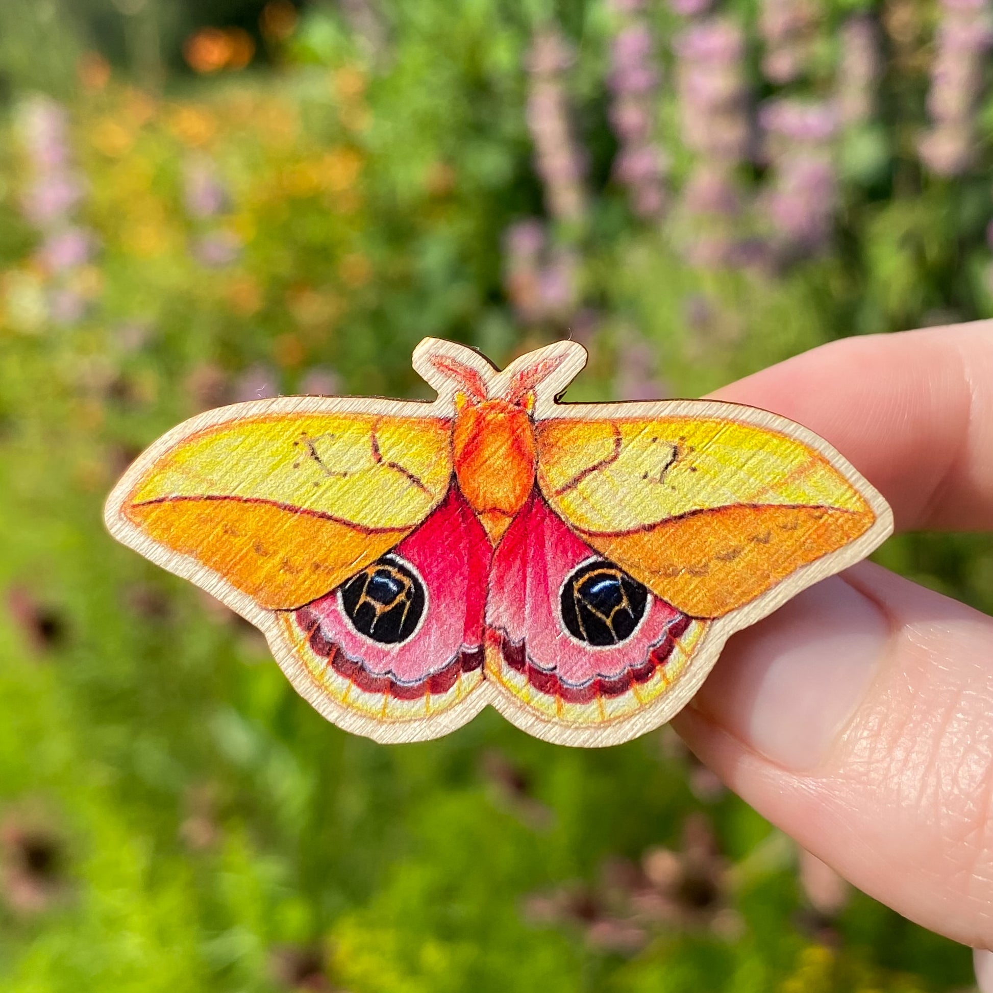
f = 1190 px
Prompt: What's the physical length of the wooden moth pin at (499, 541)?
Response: 1.9 inches

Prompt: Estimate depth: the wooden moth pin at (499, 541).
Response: 3.1 inches

